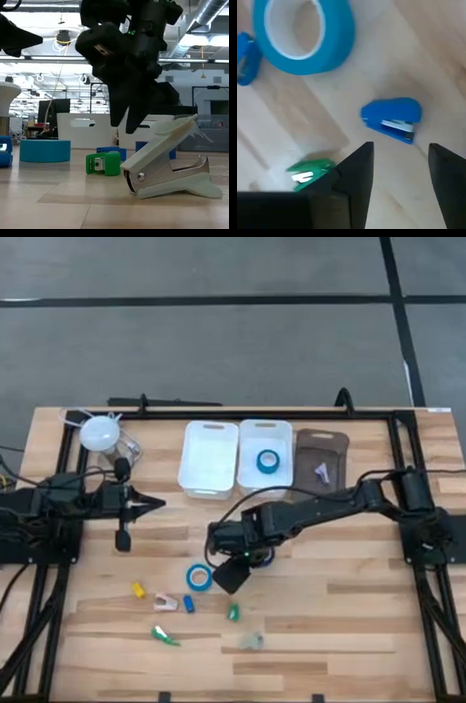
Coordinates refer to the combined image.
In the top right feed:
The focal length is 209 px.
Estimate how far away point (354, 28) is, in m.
0.138
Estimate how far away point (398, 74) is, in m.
0.140
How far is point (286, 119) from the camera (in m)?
0.177
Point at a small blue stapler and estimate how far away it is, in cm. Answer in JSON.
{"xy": [392, 119], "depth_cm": 13.6}
